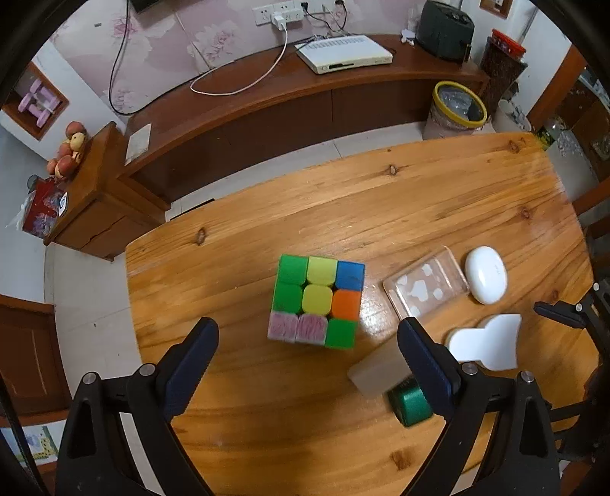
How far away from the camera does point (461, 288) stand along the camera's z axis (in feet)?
0.593

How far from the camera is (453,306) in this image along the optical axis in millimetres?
179

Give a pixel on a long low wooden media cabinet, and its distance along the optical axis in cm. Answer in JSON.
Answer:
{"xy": [305, 102], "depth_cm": 70.3}

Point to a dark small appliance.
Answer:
(444, 30)

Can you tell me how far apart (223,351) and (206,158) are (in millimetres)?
844

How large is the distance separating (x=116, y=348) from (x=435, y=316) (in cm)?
136.7

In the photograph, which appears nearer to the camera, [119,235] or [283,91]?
[283,91]

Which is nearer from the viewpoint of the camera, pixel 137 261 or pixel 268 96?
pixel 137 261

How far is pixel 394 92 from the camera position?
726mm

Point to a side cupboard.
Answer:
(87, 202)

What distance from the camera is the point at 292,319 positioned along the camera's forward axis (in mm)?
137

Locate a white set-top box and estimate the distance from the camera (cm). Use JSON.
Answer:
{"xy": [343, 57], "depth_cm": 60.7}

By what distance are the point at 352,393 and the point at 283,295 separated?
110 mm

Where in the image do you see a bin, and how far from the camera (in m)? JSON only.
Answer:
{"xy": [457, 110], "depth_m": 0.691}

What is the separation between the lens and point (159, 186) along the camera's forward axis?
84.6 cm

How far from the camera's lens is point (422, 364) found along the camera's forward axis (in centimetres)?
7.9

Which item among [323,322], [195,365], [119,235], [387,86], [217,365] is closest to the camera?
[195,365]

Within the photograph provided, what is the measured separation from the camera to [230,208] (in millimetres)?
219

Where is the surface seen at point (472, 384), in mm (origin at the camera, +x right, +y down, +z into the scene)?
(57, 44, 56)

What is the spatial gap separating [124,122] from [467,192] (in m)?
1.262

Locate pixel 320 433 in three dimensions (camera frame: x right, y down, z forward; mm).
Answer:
(13, 156, 163)

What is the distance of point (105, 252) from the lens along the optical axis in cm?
86.9

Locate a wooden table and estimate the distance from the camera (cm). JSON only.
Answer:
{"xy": [381, 213], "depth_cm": 20.4}
